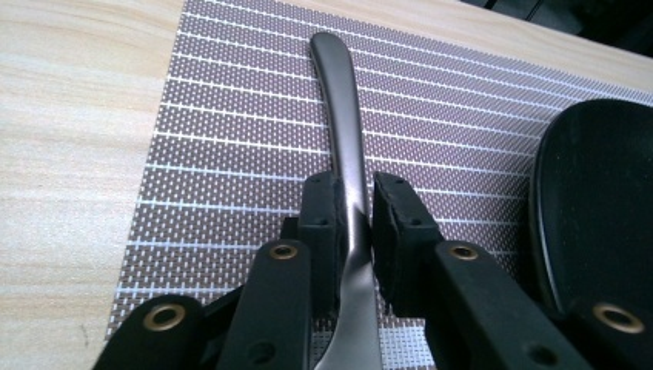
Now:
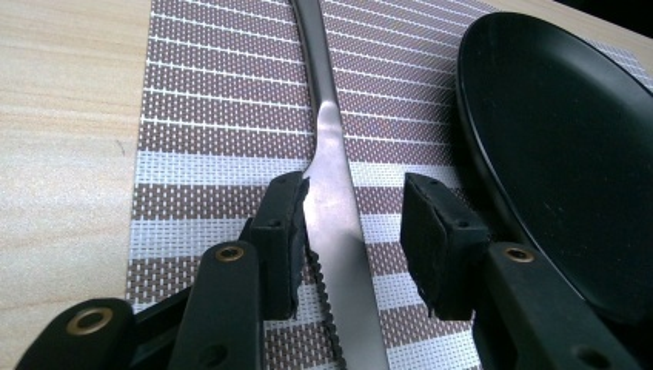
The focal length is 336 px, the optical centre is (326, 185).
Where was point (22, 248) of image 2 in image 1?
out of view
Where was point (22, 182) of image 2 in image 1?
out of view
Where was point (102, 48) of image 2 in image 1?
[88, 187]
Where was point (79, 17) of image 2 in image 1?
[69, 147]
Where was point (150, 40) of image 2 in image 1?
[147, 170]
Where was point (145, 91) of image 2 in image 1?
[129, 246]
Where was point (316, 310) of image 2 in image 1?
out of view
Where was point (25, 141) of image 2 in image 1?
out of view
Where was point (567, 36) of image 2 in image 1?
out of view
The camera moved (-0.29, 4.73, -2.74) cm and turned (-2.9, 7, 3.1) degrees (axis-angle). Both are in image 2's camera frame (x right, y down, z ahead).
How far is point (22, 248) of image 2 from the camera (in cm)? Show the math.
Match in image 1: out of view, so can't triangulate
Estimated depth ≈ 8.1 cm
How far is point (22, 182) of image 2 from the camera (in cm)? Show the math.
Match in image 1: out of view, so can't triangulate
Estimated depth ≈ 8.8 cm
